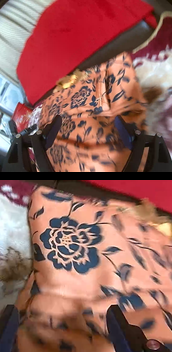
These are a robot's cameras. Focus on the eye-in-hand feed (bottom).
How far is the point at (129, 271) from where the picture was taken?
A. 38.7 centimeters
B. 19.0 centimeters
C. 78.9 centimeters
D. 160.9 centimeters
B
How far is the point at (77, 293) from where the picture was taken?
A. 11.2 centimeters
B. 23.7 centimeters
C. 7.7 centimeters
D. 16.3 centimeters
D
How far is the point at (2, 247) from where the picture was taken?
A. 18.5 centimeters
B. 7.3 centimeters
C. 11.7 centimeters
A
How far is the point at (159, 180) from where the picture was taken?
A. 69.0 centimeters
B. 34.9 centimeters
B
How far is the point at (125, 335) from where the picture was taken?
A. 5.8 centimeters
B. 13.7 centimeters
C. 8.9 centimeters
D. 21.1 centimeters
C
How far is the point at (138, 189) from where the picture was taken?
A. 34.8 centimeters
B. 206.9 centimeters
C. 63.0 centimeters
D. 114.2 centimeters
A
